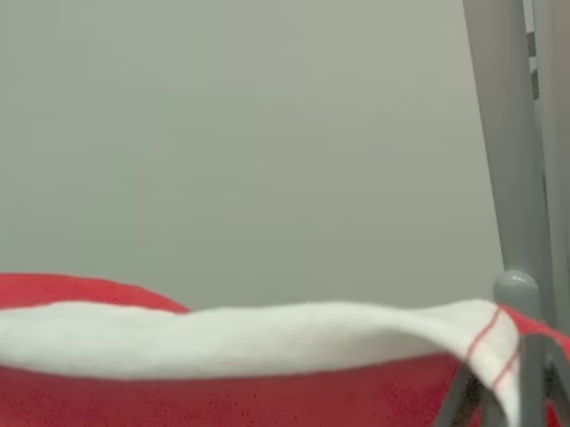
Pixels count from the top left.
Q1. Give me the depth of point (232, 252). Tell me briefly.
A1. Measured from the camera, point (232, 252) is 0.687 m away.

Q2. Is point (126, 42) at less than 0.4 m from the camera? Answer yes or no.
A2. No

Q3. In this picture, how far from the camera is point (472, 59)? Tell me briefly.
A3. The camera's distance to point (472, 59) comes out to 0.476 m.

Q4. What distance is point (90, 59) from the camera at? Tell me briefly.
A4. Measured from the camera, point (90, 59) is 0.649 m away.

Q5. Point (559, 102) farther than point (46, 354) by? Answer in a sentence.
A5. Point (559, 102) is farther from the camera than point (46, 354) by 0.258 m.

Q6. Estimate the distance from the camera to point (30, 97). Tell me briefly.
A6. Along the camera's viewing axis, point (30, 97) is 0.705 m out.

